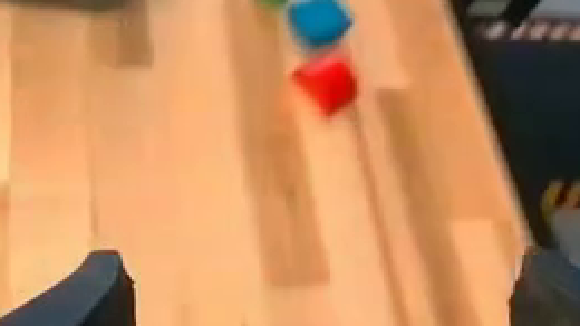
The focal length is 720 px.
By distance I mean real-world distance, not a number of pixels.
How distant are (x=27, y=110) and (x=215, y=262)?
14.2 cm

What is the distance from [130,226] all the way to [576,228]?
1.33 m

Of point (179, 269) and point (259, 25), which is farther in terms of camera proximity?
point (259, 25)

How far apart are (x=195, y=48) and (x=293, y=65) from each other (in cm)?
6.7

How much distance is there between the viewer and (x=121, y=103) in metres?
0.44

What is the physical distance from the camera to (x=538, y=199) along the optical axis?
0.49 m

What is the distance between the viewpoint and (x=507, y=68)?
66.14 inches

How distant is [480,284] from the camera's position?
444 millimetres

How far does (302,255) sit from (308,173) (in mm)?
56

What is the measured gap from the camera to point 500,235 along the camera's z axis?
1.532 feet

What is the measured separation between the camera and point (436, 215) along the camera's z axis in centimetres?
46.0

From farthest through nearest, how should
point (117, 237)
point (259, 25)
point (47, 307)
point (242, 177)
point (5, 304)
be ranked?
point (259, 25) → point (242, 177) → point (117, 237) → point (5, 304) → point (47, 307)

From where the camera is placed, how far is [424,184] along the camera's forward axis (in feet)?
1.54

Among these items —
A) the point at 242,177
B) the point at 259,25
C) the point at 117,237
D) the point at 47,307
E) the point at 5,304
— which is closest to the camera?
the point at 47,307

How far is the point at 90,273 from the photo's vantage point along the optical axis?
9.6cm

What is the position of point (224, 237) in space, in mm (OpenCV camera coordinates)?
(-38, 43, 413)

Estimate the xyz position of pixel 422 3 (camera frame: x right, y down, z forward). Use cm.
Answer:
(10.0, -12.1, 55.5)

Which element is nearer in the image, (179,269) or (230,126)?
(179,269)

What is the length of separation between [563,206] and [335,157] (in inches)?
48.21

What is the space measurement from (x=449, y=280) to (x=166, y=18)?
0.25 m

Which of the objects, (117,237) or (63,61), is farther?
(63,61)

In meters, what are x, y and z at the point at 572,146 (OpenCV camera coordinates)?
(0.616, -0.037, 1.612)

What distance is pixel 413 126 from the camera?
0.49m
